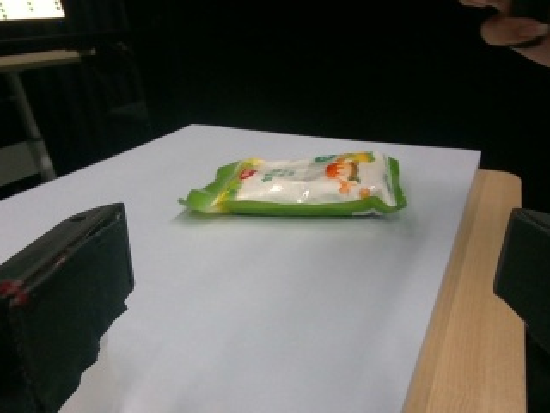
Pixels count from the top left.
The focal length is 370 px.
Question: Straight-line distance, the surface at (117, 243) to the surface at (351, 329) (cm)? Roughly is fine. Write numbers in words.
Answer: Nineteen centimetres.

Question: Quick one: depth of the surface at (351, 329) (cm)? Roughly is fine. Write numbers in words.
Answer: Twenty-four centimetres.

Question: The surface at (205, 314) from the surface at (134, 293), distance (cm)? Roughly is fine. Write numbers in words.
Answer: Six centimetres.

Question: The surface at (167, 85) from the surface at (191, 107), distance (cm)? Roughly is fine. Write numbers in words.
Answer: Fourteen centimetres.

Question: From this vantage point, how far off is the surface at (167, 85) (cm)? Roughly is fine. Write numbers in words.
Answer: One hundred fifty centimetres.

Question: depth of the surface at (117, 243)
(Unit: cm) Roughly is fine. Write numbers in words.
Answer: Nine centimetres.

